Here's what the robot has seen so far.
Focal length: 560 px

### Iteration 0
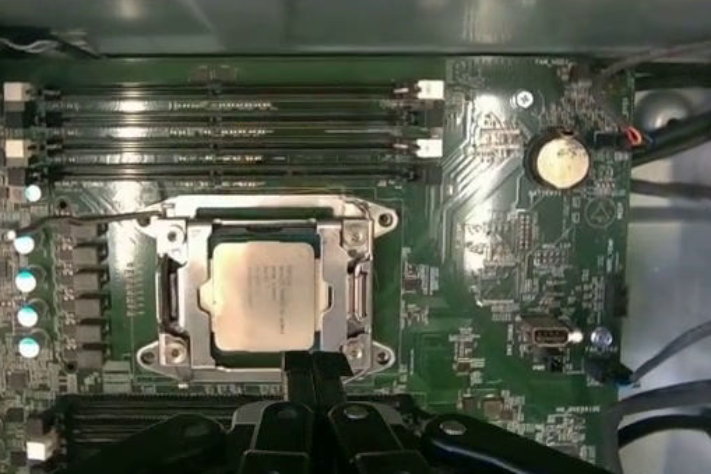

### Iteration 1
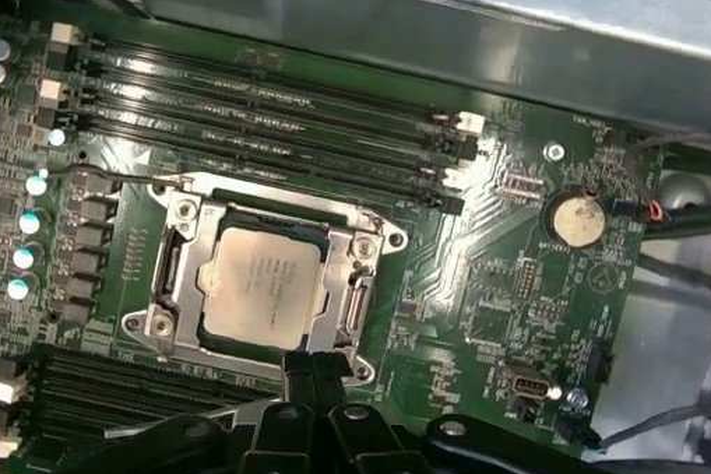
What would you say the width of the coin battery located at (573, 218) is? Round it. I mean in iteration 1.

approximately 2 cm

